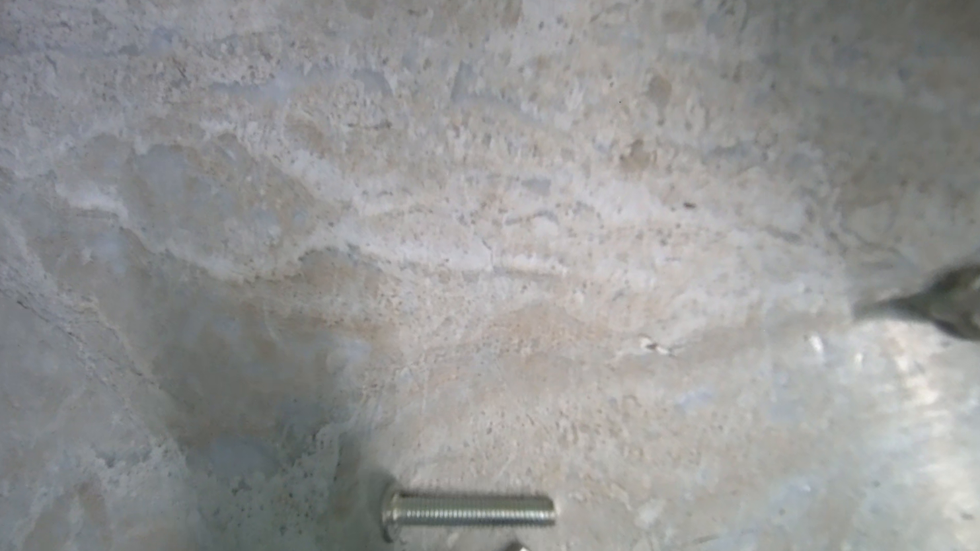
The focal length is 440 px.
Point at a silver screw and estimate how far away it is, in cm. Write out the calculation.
Location: (407, 509)
Edge pixels: (381, 513), (547, 497)
Size in pixels = √((547 − 381)² + (513 − 497)²) = 167 px
Actual size ≈ 3.7 cm
Depth = focal length × actual size / size in pixels = 440 × 3.7 / 167 = 9.7 cm
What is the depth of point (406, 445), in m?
0.10
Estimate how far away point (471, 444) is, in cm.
9.8
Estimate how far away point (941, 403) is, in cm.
8.0
